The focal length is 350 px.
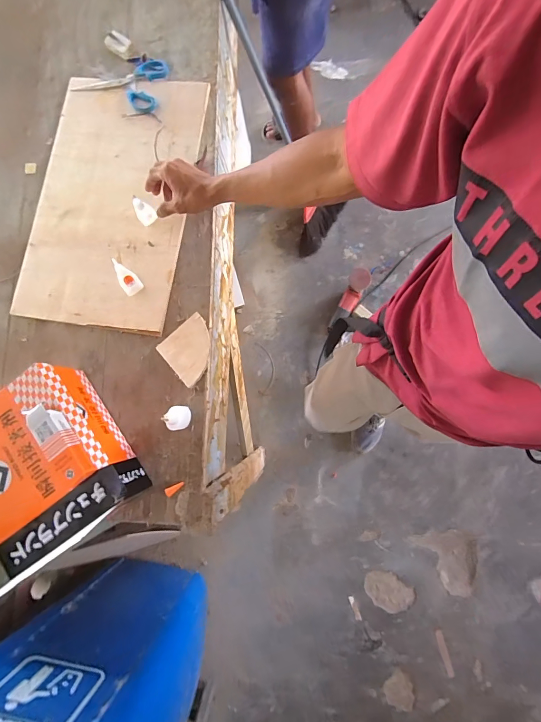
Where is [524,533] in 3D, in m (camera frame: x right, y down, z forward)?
(0.886, 0.601, 1.217)

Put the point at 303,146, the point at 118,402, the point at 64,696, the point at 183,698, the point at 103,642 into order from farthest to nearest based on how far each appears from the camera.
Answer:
the point at 183,698 → the point at 103,642 → the point at 64,696 → the point at 118,402 → the point at 303,146

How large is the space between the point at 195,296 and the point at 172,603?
3.249 ft

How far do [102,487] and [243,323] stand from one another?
3.232 feet

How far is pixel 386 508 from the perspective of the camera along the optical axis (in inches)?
50.72

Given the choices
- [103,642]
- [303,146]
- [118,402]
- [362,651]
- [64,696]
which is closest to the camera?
[303,146]

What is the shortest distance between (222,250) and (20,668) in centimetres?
100.1

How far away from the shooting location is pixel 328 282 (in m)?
1.405

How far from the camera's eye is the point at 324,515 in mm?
1297

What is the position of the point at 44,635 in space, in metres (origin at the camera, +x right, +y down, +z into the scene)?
(-0.554, 0.673, 0.858)

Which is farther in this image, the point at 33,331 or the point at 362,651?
the point at 362,651

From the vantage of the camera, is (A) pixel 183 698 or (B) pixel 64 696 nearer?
(B) pixel 64 696

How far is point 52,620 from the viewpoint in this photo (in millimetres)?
915

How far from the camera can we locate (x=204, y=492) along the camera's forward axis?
23.51 inches

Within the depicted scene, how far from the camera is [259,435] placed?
4.440ft

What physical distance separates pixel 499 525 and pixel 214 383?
1.210m

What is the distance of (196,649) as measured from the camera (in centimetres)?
114.0

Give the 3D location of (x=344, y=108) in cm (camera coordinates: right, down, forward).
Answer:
(30.7, -104.0, 143.9)

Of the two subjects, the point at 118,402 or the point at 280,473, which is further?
the point at 280,473

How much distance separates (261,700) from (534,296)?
5.029 ft

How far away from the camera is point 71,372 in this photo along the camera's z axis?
0.603 metres

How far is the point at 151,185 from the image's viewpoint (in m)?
0.609

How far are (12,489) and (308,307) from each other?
112.0cm
